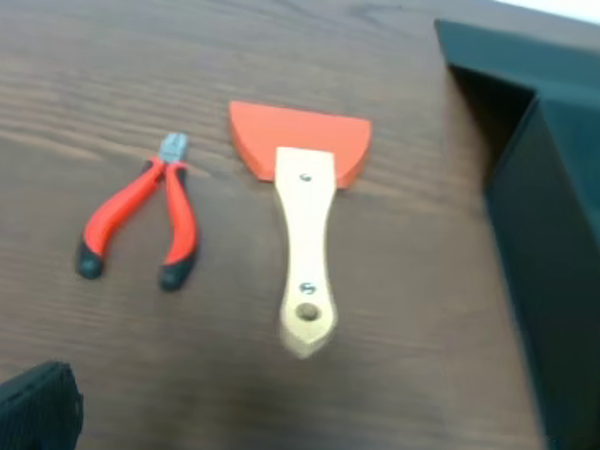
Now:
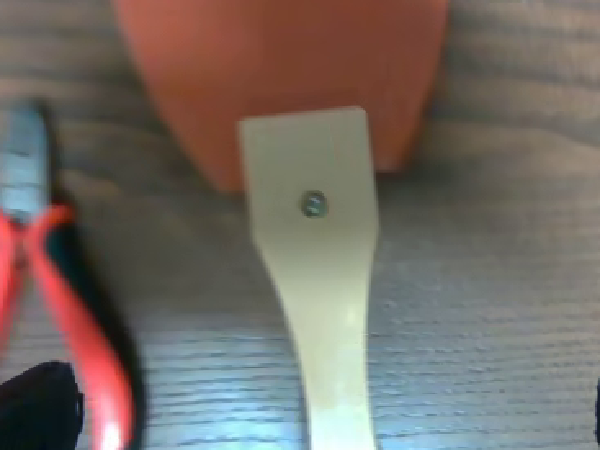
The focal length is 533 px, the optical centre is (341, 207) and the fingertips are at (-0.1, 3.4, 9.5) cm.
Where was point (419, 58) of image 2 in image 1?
[356, 152]
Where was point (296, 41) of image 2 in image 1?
[306, 135]
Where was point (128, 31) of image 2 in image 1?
[235, 120]
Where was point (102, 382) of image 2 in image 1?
[183, 225]
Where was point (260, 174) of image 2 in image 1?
[283, 164]
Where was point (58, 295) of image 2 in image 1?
[174, 191]
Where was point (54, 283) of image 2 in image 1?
[174, 186]
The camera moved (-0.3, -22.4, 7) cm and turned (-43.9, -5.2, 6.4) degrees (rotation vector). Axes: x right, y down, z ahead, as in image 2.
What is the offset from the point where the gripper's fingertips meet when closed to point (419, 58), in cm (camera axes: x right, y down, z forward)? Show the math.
In image 1: (356, 152)
Lens distortion: small
Corrected for the turn = (356, 152) rotated by (43.9, 5.2, -6.4) degrees = (387, -433)
Disparity in y = -433 - 58 = -491 px
Pixels from centre = -433 - 207 = -640 px
Depth = (focal length * move down - pixels from centre * move ahead) / disparity = (533 * (-22.4) - (-640) * 7) / (-491) = (-11939.2 - (-4480)) / (-491) = -7459.2 / (-491) = 15.2 cm
Right of the camera = (x - centre x) * depth / focal length = (419 - 341) * 15.2 / 533 = 2.2 cm
Down from the camera = (y - centre y) * depth / focal length = (58 - 207) * 15.2 / 533 = -4.2 cm
From the fingertips = (right, down, depth) - fingertips = (2.2, -4.2, 15.2) - (-0.1, 3.4, 9.5) = (2.3, -7.6, 5.7) cm
Between the fingers? no
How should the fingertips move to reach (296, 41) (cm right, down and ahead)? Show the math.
In image 1: (306, 135)
Lens distortion: small
Corrected for the turn = (306, 135) rotated by (43.9, 5.2, -6.4) degrees = (306, -457)
Disparity in y = -457 - 41 = -498 px
Pixels from centre = -457 - 207 = -664 px
Depth = (focal length * move down - pixels from centre * move ahead) / disparity = (533 * (-22.4) - (-664) * 7) / (-498) = (-11939.2 - (-4648)) / (-498) = -7291.2 / (-498) = 14.6 cm
Right of the camera = (x - centre x) * depth / focal length = (296 - 341) * 14.6 / 533 = -1.2 cm
Down from the camera = (y - centre y) * depth / focal length = (41 - 207) * 14.6 / 533 = -4.5 cm
From the fingertips = (right, down, depth) - fingertips = (-1.2, -4.5, 14.6) - (-0.1, 3.4, 9.5) = (-1.1, -7.9, 5.1) cm
Between the fingers? no
